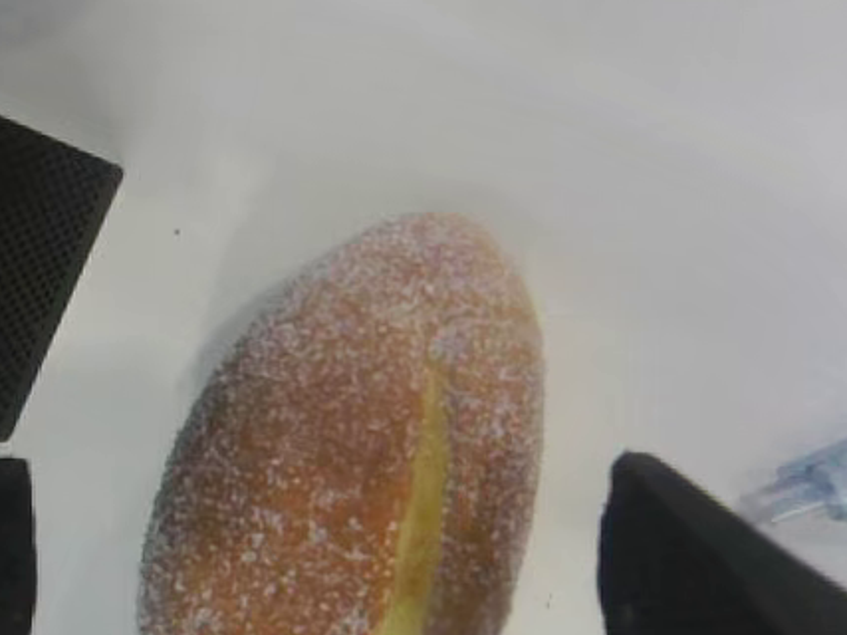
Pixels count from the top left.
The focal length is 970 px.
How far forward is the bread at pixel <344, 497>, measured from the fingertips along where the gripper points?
Still 23 mm.
